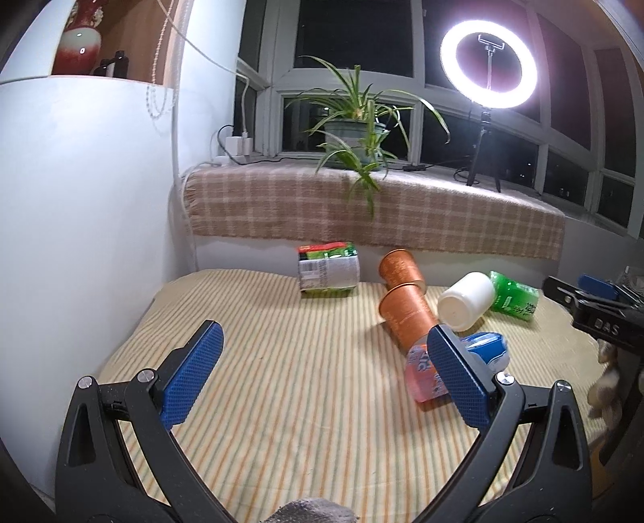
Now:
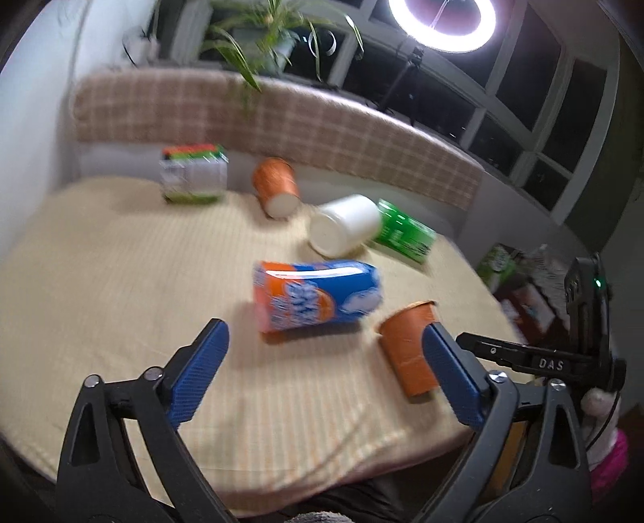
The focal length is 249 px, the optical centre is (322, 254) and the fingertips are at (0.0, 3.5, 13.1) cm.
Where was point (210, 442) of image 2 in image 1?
[381, 494]
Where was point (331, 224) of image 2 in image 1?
[459, 303]
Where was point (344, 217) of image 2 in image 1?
[468, 295]
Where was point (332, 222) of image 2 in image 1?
[460, 301]
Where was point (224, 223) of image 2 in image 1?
[363, 312]
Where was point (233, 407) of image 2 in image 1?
[399, 464]
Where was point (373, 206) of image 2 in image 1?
[487, 279]
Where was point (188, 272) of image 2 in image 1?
[341, 358]
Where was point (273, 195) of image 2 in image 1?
[403, 283]
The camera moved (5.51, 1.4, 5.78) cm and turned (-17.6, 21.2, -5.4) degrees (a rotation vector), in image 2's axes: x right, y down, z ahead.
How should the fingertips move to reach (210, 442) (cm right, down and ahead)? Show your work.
Same point in image 1: (381, 494)
Lens distortion: too large to triangulate
Depth by eye: about 13.4 cm
Right of the camera: about -8.6 cm
Down from the camera: about 14.4 cm
From the fingertips = (right, down, depth) - fingertips = (-8.6, 14.4, 13.4) - (0.0, 3.5, 13.1) = (-8.6, 10.9, 0.3) cm
Is that point where the fingertips would close? no
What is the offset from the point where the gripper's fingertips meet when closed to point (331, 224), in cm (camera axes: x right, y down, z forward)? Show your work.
Same point in image 1: (459, 303)
Lens distortion: too large to triangulate
Depth by eye: about 31.6 cm
Right of the camera = (x - centre x) * depth / focal length = (331 - 322) * 31.6 / 249 = 1.1 cm
Down from the camera = (y - centre y) * depth / focal length = (224 - 254) * 31.6 / 249 = -3.8 cm
From the fingertips = (right, down, depth) - fingertips = (1.1, -3.8, 31.6) - (0.0, 3.5, 13.1) = (1.1, -7.3, 18.5) cm
Is that point where the fingertips would close? no
